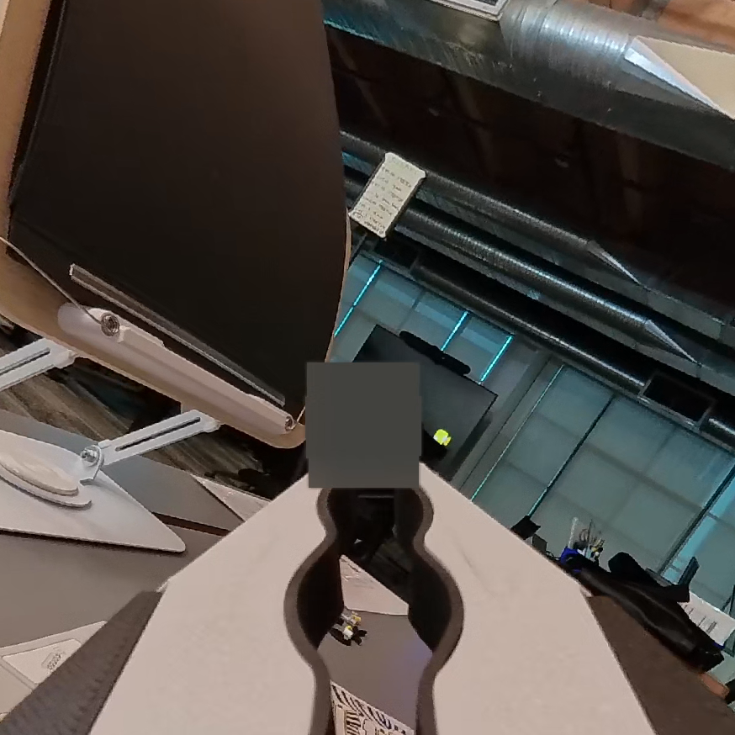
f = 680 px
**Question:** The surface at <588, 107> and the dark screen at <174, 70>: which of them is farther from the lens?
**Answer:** The surface at <588, 107>

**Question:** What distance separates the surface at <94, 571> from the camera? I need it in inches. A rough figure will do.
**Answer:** Approx. 16 in

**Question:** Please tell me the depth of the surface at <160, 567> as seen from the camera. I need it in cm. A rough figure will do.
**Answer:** Approx. 49 cm

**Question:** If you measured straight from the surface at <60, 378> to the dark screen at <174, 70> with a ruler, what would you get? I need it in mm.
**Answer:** Approx. 4816 mm

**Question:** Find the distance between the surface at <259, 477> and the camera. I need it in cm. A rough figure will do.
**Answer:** Approx. 289 cm

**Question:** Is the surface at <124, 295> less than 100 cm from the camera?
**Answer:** Yes

